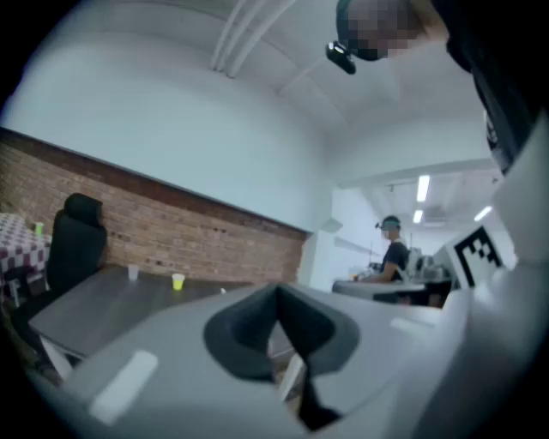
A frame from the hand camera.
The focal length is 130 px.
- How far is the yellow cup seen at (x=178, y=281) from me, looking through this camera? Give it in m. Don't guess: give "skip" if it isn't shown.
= 0.64
